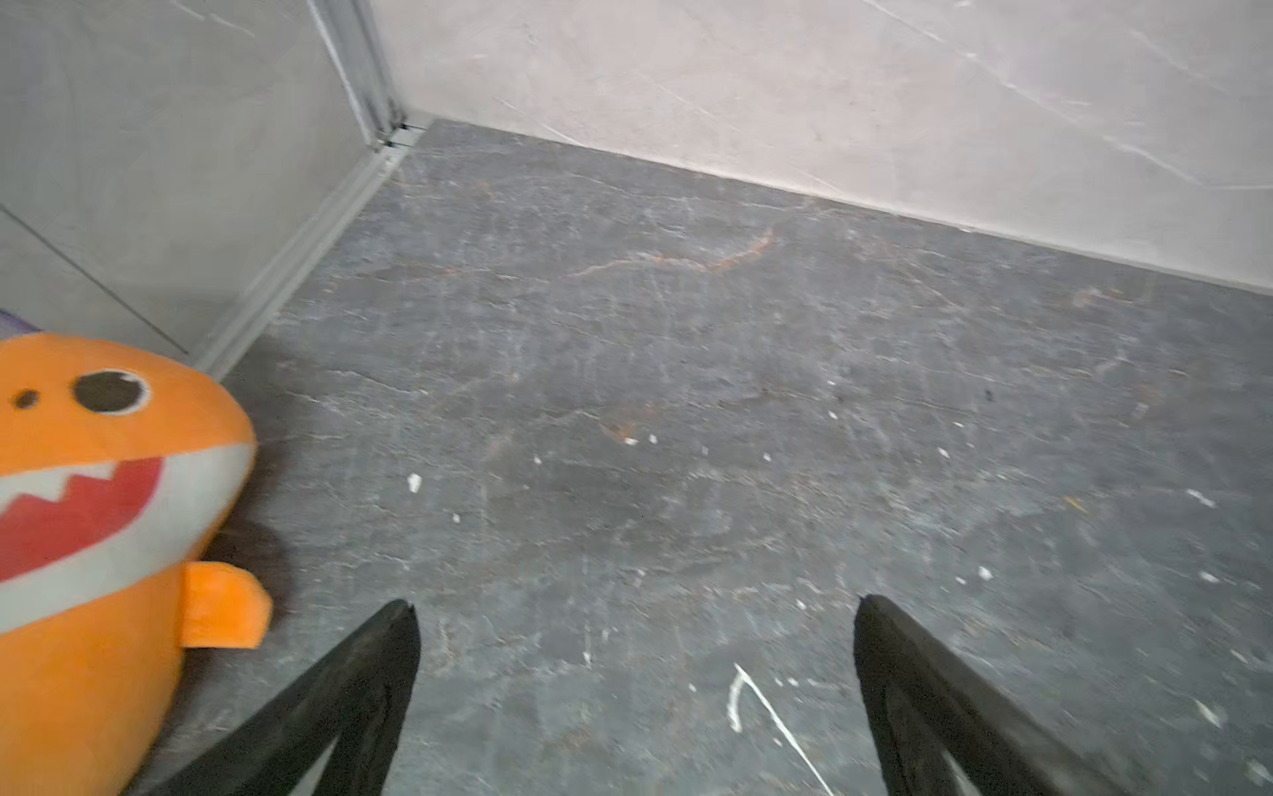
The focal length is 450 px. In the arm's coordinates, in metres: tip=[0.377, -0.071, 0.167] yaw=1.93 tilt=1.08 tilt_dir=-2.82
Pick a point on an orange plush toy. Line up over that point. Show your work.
Orange plush toy: pixel (126, 438)
Going straight down, the gripper lands at: (610, 677)
Offset right in the picture ≈ -0.205 m
Offset up in the picture ≈ 0.076 m
Picture right, in the arm's axes = (cos(yaw), sin(yaw)) = (cos(1.93), sin(1.93)) = (-0.352, 0.936)
Picture up, in the arm's axes = (-sin(yaw), cos(yaw)) = (-0.936, -0.352)
Move = offset right × picture right + offset up × picture up = -0.205 × (-0.352, 0.936) + 0.076 × (-0.936, -0.352) = (0.001, -0.219) m
Goal = tip + move = (0.377, -0.071) + (0.001, -0.219) = (0.378, -0.290) m
Distance to move = √(0.001² + (-0.219)²) = 0.219 m
Lined up before moving (within 0.02 m)? 0.219 ≥ 0.02, so no
